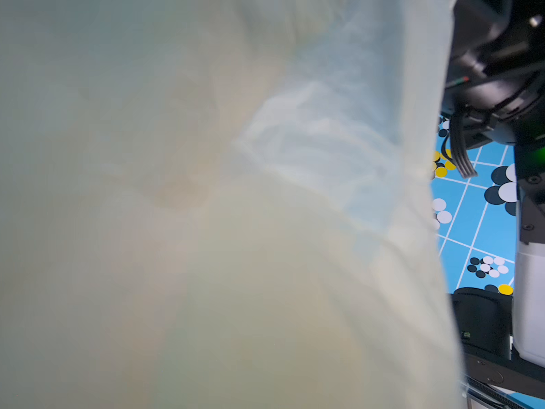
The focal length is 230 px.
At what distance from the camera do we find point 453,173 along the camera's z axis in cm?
62.6

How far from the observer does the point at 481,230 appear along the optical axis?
0.619 m

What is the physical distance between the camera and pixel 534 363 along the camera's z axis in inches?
7.77

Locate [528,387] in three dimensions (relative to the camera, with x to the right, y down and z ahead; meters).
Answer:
(0.219, 0.147, 0.201)

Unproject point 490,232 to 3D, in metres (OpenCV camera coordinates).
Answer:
(0.585, 0.071, 0.610)

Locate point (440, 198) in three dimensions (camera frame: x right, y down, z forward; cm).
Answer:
(48.6, -1.8, 65.6)

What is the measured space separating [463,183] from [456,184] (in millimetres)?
16

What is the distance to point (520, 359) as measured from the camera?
201 mm

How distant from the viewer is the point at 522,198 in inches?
7.29

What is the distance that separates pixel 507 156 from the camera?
556mm

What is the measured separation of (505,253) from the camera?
0.600 meters

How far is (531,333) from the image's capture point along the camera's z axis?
0.640ft

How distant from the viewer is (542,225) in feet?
0.584
